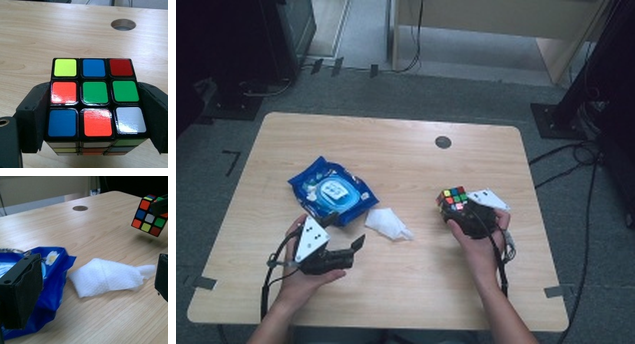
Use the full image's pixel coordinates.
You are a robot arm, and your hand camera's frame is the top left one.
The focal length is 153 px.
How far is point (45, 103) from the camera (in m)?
0.083
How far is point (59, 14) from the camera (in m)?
0.364
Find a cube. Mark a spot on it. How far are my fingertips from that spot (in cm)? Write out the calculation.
Where the fingertips would meet: at (92, 92), depth ≈ 11.2 cm
Cube: at (94, 92), depth ≈ 9.0 cm
Ahead = object depth − fingertip depth = 9.0 − 11.2 = -2.2 cm
Right of the fingertips ≈ -0.1 cm
Down from the fingertips ≈ -0.1 cm
Distance = √(ahead² + right² + down²) = √((-2.2)² + (-0.1)² + (-0.1)²) = 2.2 cm
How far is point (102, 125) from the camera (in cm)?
7.9
